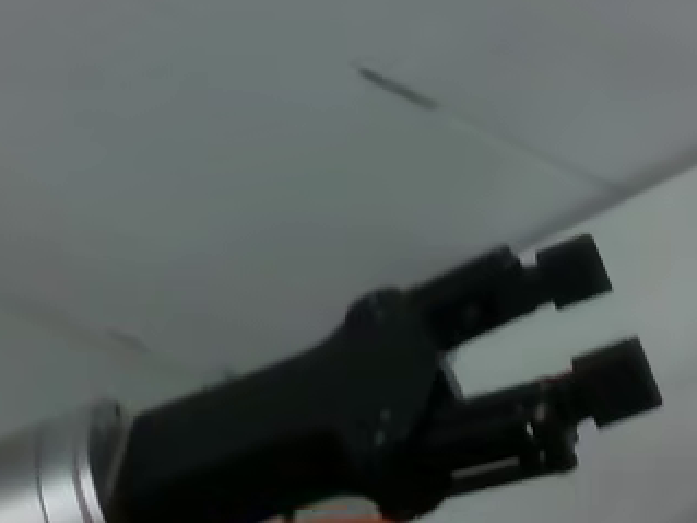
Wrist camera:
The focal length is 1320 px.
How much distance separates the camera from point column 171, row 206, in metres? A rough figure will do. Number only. 0.69
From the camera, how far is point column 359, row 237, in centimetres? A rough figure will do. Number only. 68
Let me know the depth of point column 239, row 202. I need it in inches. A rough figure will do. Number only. 27
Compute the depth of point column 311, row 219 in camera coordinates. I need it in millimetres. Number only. 677
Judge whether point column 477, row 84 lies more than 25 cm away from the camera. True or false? true
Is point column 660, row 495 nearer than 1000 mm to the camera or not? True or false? true
